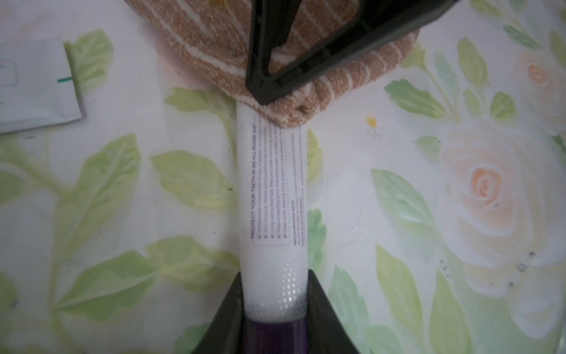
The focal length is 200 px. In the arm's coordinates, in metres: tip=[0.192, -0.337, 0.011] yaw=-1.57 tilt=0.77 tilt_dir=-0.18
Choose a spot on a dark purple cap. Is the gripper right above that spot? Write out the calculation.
Dark purple cap: pixel (272, 334)
Going straight down, the gripper lands at: (279, 284)
Offset right in the picture ~ -0.006 m
Offset up in the picture ~ -0.010 m
Picture right, in the arm's axes = (cos(yaw), sin(yaw)) = (cos(-1.57), sin(-1.57)) = (0.001, -1.000)
Picture up, in the arm's axes = (-sin(yaw), cos(yaw)) = (1.000, 0.001)
Move = offset right * picture right + offset up * picture up = -0.006 * (0.001, -1.000) + (-0.010) * (1.000, 0.001) = (-0.010, 0.006) m
Target = tip + move = (0.192, -0.337) + (-0.010, 0.006) = (0.182, -0.331) m
Distance to move = sqrt((-0.010)**2 + 0.006**2) = 0.012 m
Lined up (within 0.02 m)? 0.012 < 0.02, so yes
